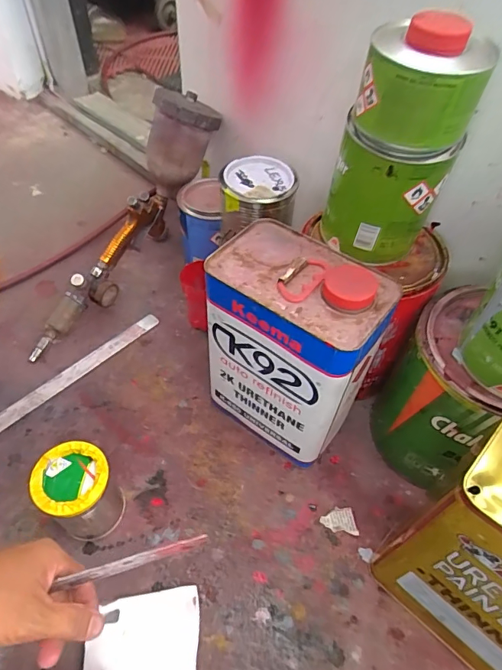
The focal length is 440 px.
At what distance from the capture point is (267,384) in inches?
18.41

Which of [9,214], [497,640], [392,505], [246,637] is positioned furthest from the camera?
[9,214]

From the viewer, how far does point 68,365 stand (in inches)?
24.87

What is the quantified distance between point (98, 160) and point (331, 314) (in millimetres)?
873

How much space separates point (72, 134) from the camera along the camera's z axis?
109.5cm

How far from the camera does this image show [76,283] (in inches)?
25.60

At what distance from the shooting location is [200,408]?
601 mm

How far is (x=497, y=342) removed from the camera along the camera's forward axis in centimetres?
39.1

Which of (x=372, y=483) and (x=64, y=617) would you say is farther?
(x=372, y=483)

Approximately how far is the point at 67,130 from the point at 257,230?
0.90m

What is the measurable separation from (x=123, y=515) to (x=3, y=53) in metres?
1.23

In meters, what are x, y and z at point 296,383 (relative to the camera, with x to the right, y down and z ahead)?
(0.044, 0.048, 0.431)

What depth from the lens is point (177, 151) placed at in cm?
67.2

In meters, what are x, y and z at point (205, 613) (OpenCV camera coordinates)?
(-0.048, 0.293, 0.447)

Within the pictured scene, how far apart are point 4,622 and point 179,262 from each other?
1.979 ft

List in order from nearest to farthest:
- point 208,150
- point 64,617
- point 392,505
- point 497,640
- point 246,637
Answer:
point 64,617 → point 497,640 → point 246,637 → point 392,505 → point 208,150

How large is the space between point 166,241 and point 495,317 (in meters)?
0.59

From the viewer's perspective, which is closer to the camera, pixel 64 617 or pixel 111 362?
pixel 64 617

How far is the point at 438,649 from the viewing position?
17.54 inches

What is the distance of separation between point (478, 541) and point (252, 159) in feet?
1.62

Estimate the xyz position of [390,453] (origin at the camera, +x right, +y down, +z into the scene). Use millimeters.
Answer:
(174, 150, 553)

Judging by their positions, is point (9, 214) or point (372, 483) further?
point (9, 214)

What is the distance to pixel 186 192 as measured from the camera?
699 mm
